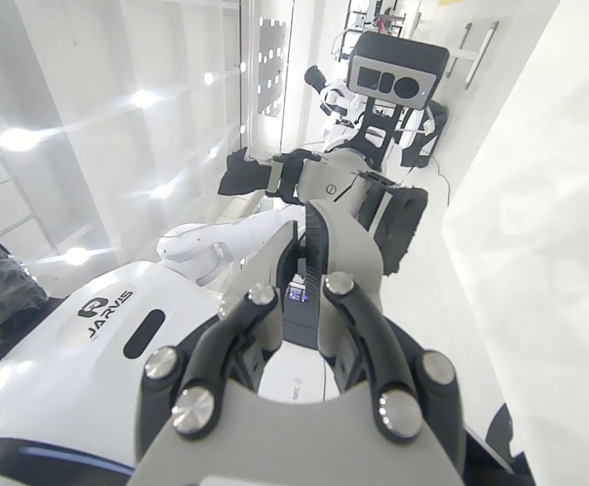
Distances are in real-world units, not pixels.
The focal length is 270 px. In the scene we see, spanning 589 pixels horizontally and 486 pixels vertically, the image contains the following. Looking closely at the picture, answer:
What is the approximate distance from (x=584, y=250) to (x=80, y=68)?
5762 millimetres

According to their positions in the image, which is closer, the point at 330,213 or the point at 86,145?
the point at 330,213

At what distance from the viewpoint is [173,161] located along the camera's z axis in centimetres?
597.8

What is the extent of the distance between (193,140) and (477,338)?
21.582 feet

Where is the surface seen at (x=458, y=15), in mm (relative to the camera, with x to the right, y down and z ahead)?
(1828, -2541, 2759)

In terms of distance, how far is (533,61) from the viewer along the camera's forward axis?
16.55 inches

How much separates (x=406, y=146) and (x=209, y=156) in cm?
557.5

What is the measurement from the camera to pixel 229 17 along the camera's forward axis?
618.6 centimetres

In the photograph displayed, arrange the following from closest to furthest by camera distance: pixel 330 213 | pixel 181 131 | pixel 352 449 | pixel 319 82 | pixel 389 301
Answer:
pixel 352 449
pixel 330 213
pixel 319 82
pixel 389 301
pixel 181 131

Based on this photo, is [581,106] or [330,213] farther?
[581,106]

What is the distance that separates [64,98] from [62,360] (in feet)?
17.33

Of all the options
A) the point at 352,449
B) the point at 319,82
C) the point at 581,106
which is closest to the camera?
the point at 352,449

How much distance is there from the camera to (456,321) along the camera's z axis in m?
1.77

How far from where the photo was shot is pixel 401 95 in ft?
0.66

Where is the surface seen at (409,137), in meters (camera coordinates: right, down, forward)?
(1.200, -1.104, 2.695)

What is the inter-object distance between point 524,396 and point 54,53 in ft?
18.68

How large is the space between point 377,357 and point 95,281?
19.79 inches

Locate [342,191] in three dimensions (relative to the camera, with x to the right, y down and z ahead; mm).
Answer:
(38, -41, 208)

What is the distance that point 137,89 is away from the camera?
4764 mm

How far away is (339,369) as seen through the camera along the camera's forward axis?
9.2 cm

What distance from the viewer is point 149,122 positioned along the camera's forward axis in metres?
5.15

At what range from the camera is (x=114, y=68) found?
4340 millimetres

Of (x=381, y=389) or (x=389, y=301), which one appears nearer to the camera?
(x=381, y=389)
